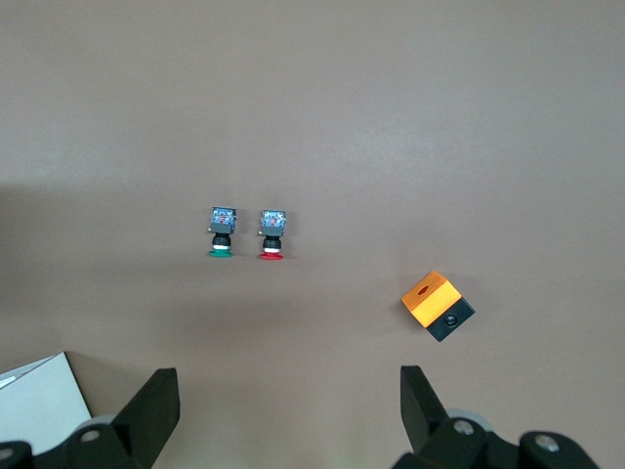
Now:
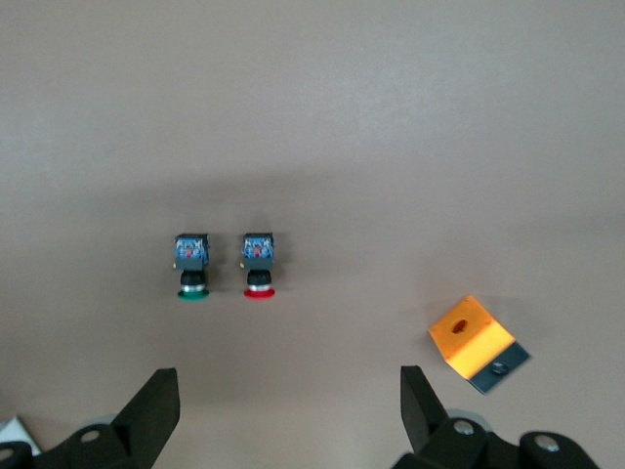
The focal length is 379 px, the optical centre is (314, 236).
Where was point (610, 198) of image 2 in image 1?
[538, 201]
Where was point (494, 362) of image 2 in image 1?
[447, 315]
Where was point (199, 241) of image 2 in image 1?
[230, 212]
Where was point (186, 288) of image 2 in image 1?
[215, 247]
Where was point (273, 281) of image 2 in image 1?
[283, 248]
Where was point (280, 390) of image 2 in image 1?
[280, 342]
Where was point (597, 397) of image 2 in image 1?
[536, 365]
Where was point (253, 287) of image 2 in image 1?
[266, 250]
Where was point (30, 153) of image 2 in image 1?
[115, 140]
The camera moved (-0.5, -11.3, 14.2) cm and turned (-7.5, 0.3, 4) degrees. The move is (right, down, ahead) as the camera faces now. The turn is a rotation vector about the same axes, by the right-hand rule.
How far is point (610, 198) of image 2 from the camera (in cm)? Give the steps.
Same point in image 1: (538, 201)
Lens distortion: small
Corrected for the turn = (538, 201) rotated by (7.5, -0.3, -4) degrees = (536, 134)
Disparity in x = 536 - 610 = -74 px
Pixels from centre = 536 - 314 = 222 px
Depth = (focal length * move right - pixels from centre * move ahead) / disparity = (379 * (-0.5) - 222 * 14.2) / (-74) = (-189.5 - 3152.4) / (-74) = -3341.9 / (-74) = 45.2 cm
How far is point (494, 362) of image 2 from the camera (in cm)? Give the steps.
Same point in image 1: (447, 315)
Lens distortion: small
Corrected for the turn = (447, 315) rotated by (7.5, -0.3, -4) degrees = (446, 255)
Disparity in y = 255 - 362 = -107 px
Pixels from centre = 255 - 236 = 19 px
Depth = (focal length * move down - pixels from centre * move ahead) / disparity = (379 * (-11.3) - 19 * 14.2) / (-107) = (-4282.7 - 269.8) / (-107) = -4552.5 / (-107) = 42.5 cm
